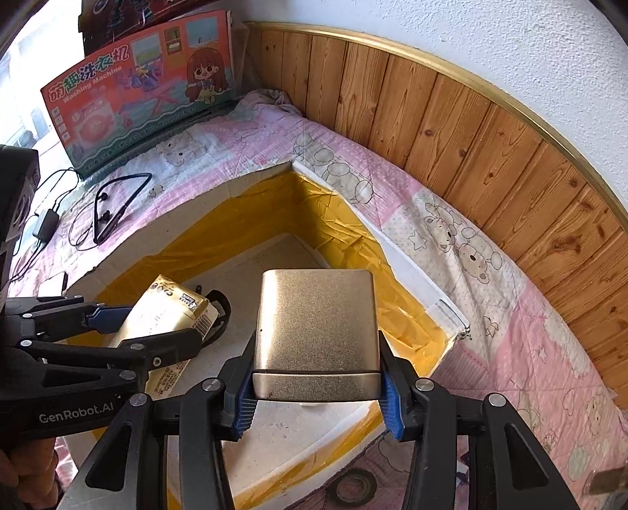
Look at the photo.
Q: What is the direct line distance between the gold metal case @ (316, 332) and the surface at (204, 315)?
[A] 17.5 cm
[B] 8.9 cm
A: [B] 8.9 cm
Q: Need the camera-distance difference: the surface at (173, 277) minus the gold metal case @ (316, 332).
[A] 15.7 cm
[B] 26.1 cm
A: [A] 15.7 cm
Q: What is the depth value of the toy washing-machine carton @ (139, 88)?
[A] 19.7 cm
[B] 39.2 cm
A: [B] 39.2 cm
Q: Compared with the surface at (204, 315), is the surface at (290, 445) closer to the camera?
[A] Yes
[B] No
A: [B] No
